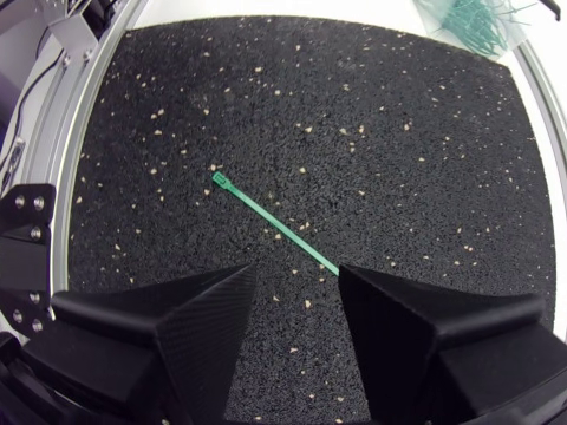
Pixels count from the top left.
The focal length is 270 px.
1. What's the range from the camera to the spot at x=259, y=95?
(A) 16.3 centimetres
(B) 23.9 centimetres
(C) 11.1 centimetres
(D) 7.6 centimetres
B
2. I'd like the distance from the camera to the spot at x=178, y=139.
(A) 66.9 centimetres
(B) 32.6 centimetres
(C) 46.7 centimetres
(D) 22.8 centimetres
D
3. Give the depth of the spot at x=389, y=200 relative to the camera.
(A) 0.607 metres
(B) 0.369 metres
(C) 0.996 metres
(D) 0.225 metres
D
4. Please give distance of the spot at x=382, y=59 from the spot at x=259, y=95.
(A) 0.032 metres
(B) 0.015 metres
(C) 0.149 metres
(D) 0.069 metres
C
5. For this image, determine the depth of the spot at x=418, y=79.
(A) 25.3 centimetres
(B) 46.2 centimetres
A
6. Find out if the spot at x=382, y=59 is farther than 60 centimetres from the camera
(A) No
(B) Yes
A
